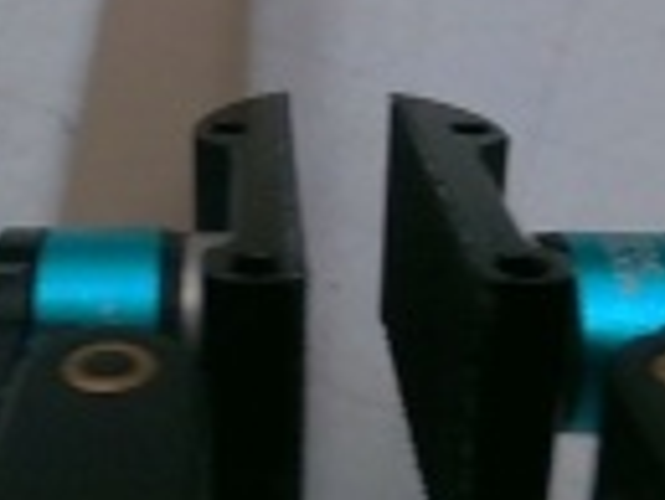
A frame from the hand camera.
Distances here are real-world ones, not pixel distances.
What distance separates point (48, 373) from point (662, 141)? Approximately 4.1 inches
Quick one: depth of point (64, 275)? Approximately 2.9 inches
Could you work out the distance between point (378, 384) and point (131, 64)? Approximately 2.0 inches
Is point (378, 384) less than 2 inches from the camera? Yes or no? No
